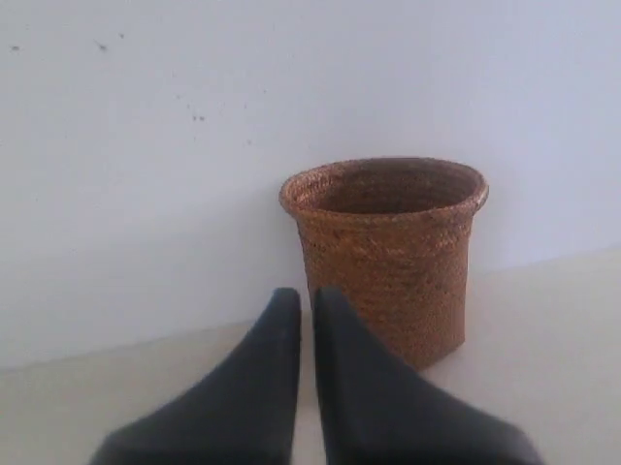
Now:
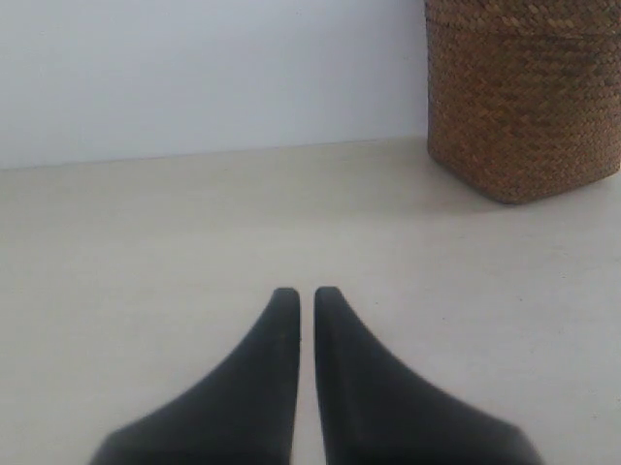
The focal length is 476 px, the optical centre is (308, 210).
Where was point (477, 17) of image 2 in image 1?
[335, 245]
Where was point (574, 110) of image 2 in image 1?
[418, 309]
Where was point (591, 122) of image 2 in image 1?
[432, 316]
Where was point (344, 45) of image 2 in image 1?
[233, 242]
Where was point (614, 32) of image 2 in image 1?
[434, 254]
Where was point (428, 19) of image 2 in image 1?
[299, 235]
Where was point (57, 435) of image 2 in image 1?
out of view
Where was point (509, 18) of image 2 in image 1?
[358, 248]
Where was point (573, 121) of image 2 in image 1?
[419, 317]
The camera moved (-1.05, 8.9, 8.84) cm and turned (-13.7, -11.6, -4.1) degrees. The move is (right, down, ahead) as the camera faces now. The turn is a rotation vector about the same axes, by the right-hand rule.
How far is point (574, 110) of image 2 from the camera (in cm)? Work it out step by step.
In image 1: (418, 309)
Lens distortion: small
Corrected for the turn = (418, 309) rotated by (13.7, 11.6, 4.1) degrees = (519, 208)
Parallax in y = 208 − 110 = 98 px
Pixels from centre = 208 − 210 = -2 px
Depth = (focal length × move down − pixels from centre × move ahead) / parallax = (476 × 8.9 − (-2) × 8.84) / 98 = (4236.4 − (-17.68)) / 98 = 4254.08 / 98 = 43.4 cm
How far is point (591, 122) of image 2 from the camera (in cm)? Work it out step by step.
In image 1: (432, 316)
Lens distortion: small
Corrected for the turn = (432, 316) rotated by (13.7, 11.6, 4.1) degrees = (533, 216)
Parallax in y = 216 − 122 = 94 px
Pixels from centre = 216 − 210 = 6 px
Depth = (focal length × move down − pixels from centre × move ahead) / parallax = (476 × 8.9 − 6 × 8.84) / 94 = (4236.4 − 53.04) / 94 = 4183.36 / 94 = 44.5 cm
